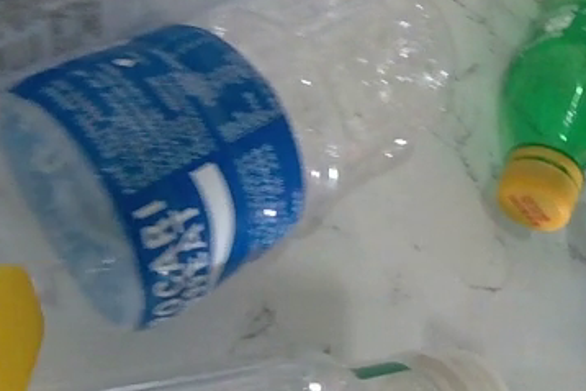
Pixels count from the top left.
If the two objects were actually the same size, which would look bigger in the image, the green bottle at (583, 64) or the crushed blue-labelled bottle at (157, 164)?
the crushed blue-labelled bottle

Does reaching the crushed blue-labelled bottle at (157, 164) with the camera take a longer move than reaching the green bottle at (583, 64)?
no

